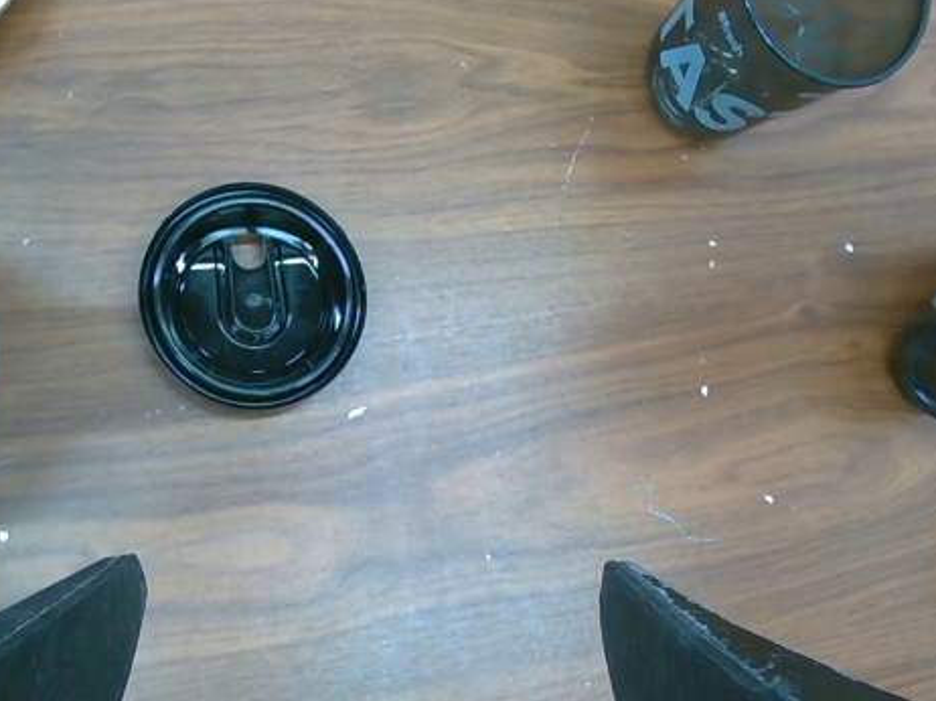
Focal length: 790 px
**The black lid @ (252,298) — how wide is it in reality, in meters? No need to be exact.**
0.09 meters

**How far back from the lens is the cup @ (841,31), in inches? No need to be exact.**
14 inches

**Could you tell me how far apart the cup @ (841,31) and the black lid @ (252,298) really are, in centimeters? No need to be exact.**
28 centimeters

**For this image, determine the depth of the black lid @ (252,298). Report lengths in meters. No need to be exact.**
0.33 meters

